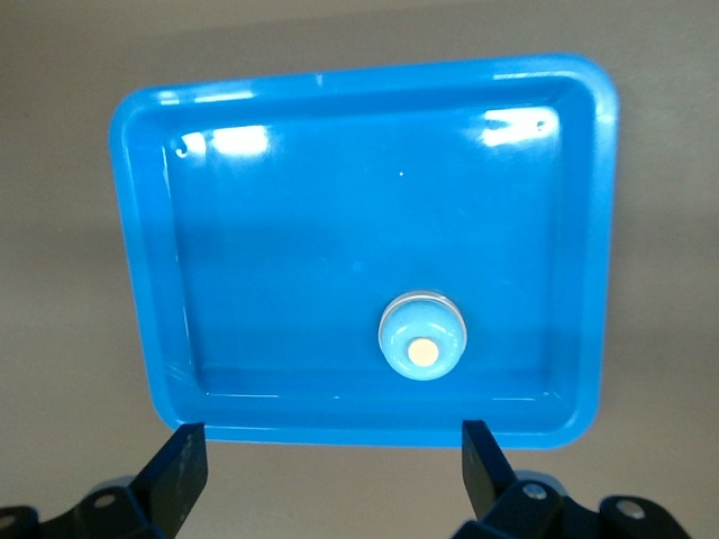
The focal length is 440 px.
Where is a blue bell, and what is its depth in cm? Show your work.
Position in the image: (421, 337)
Opposite edges: (422, 291), (422, 380)
Size in pixels = 380 − 291 = 89 px
Real size ≈ 6.3 cm
Depth = focal length × real size / size in pixels = 440 × 6.3 / 89 = 31.1 cm
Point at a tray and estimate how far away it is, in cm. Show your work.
Position in the image: (157, 337)
Opposite edges: (132, 282), (609, 247)
Size in pixels = √((609 − 132)² + (282 − 247)²) = 478 px
Real size ≈ 33.3 cm
Depth = focal length × real size / size in pixels = 440 × 33.3 / 478 = 30.7 cm
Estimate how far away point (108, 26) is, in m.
0.315
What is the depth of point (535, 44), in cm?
28.4
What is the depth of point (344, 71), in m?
0.271
